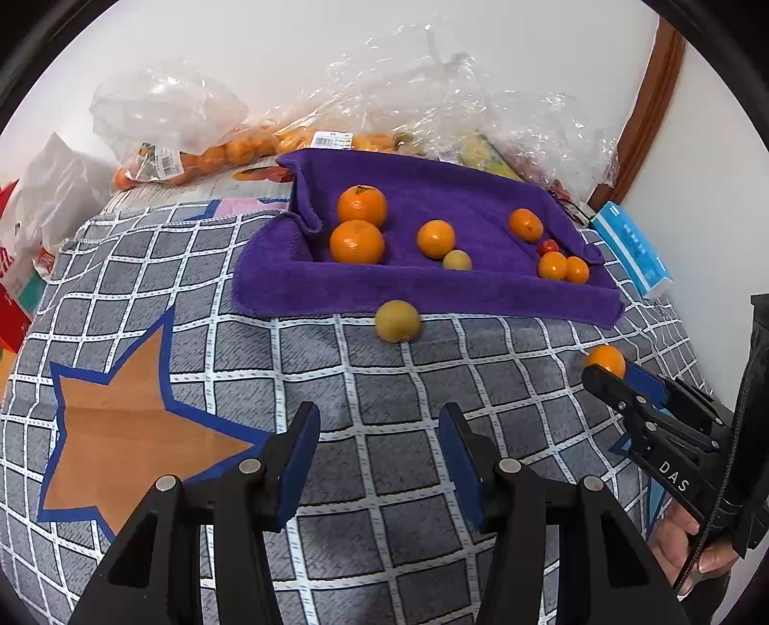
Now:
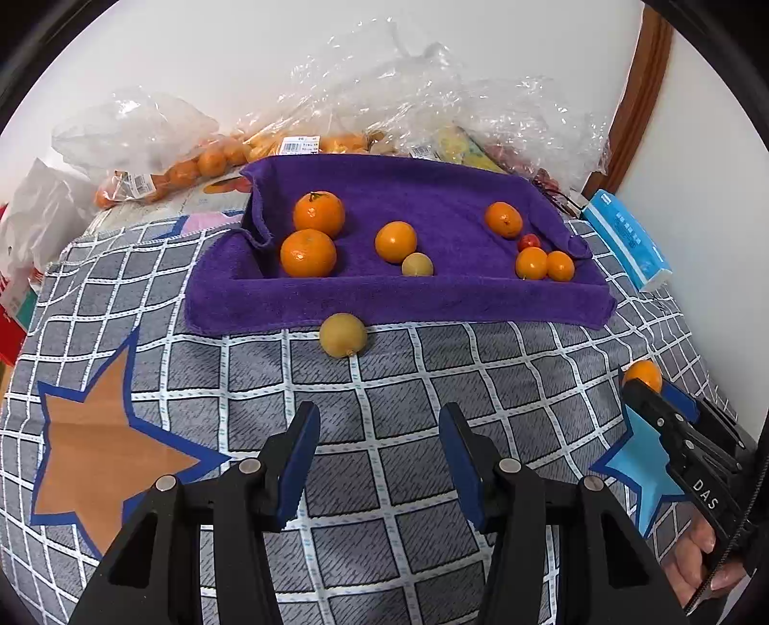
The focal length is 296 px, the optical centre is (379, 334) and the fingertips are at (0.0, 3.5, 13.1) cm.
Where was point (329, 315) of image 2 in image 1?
[384, 301]
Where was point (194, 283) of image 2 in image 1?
[245, 263]
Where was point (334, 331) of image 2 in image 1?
[390, 316]
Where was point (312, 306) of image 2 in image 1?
[367, 292]
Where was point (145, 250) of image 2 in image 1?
[175, 230]
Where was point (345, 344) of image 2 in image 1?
[402, 329]
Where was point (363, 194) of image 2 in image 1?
[397, 193]
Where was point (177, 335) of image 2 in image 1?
[223, 315]
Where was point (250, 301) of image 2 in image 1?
[305, 284]
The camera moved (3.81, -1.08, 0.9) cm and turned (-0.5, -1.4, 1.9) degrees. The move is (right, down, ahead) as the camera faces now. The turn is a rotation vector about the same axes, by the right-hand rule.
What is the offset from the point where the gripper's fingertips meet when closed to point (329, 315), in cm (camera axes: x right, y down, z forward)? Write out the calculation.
Same point in image 1: (384, 301)
Lens distortion: small
Without the rotation = (384, 301) rotated by (0.5, 1.4, -1.9) degrees = (390, 298)
Shift in x = 390 − 329 = 61 px
Pixels from centre = 390 − 379 = 11 px
Depth = (focal length × move right − pixels from centre × move ahead) ÷ shift = (296 × 3.81 − 11 × 0.9) ÷ 61 = (1127.76 − 9.9) ÷ 61 = 1117.86 ÷ 61 = 18.3 cm
Right of the camera = (x − centre x) × depth ÷ focal length = (329 − 379) × 18.3 ÷ 296 = -3.1 cm
Down from the camera = (y − centre y) × depth ÷ focal length = (315 − 334) × 18.3 ÷ 296 = -1.2 cm
Offset = (right, down, depth) − fingertips = (-3.1, -1.2, 18.3) − (0.0, 3.5, 13.1) = (-3.1, -4.7, 5.2) cm
Between the fingers? no
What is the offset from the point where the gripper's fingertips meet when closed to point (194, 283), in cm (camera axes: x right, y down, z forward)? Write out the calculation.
Same point in image 1: (245, 263)
Lens distortion: too large to triangulate
Estimated depth ≈ 16.3 cm
Right of the camera ≈ -11.9 cm
Down from the camera ≈ -3.3 cm
Offset = (right, down, depth) − fingertips = (-11.9, -3.3, 16.3) − (0.0, 3.5, 13.1) = (-11.9, -6.8, 3.2) cm
Between the fingers? no
